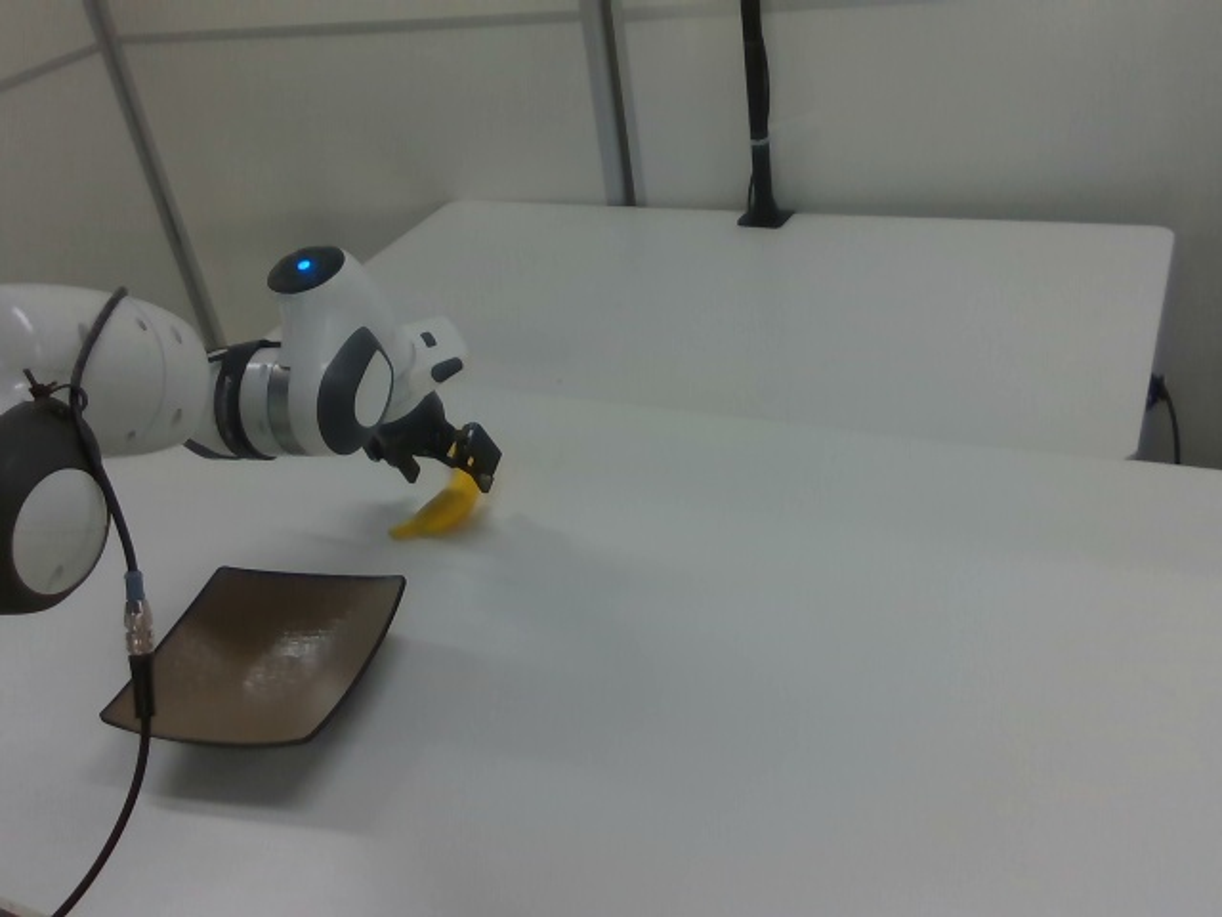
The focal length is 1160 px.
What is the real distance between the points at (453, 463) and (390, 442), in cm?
7.6
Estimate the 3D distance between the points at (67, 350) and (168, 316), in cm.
10.5
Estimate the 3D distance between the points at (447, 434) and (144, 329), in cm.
46.1
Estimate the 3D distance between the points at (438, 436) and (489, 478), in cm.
9.0
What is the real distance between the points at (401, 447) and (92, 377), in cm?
47.6
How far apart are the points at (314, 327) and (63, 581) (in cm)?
39.9
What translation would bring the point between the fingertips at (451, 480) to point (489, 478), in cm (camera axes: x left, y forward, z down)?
-4.6, -3.7, -0.3
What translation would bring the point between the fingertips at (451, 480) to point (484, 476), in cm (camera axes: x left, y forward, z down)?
-4.1, -4.7, -0.5
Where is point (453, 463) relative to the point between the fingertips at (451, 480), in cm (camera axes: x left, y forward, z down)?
-1.2, -7.5, -1.9
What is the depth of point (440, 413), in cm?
116.6
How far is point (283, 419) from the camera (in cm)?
97.1
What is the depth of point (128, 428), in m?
0.74
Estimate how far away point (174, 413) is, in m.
0.77
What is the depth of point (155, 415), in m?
0.75
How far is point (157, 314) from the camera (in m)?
0.77
